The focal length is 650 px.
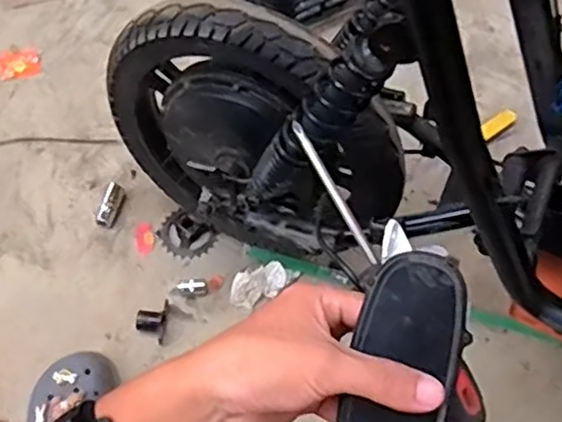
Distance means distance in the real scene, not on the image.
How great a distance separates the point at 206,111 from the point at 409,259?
1.544 ft

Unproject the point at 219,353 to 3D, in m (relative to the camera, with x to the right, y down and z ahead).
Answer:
(-0.030, 0.071, 0.321)

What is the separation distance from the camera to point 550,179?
68.6 cm

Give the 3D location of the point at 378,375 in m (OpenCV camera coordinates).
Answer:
(0.047, 0.080, 0.319)

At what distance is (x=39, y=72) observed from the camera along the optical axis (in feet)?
3.68

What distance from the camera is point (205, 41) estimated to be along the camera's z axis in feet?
2.19

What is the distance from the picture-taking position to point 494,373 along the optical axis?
89.3cm

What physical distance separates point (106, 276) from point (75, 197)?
0.15 meters

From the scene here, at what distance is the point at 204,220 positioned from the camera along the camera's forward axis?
3.206ft

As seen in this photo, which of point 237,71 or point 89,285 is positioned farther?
point 89,285

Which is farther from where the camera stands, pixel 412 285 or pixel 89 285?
pixel 89 285

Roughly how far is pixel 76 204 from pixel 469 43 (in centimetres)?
78.6

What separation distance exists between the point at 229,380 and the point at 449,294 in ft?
0.40

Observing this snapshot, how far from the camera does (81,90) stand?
1.09 m

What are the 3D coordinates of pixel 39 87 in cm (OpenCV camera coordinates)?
(-41.4, -21.1, 110.2)

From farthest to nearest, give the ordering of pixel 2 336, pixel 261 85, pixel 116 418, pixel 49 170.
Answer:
pixel 49 170 > pixel 2 336 > pixel 261 85 > pixel 116 418

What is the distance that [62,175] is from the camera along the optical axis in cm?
101.7

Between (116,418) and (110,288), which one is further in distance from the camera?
(110,288)

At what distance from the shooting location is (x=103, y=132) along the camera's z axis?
1.06 m

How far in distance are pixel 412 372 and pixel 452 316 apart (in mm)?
37

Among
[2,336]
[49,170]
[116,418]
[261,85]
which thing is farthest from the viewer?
[49,170]

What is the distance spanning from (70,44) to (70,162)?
0.833ft

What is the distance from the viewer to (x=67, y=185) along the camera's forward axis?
1.01m
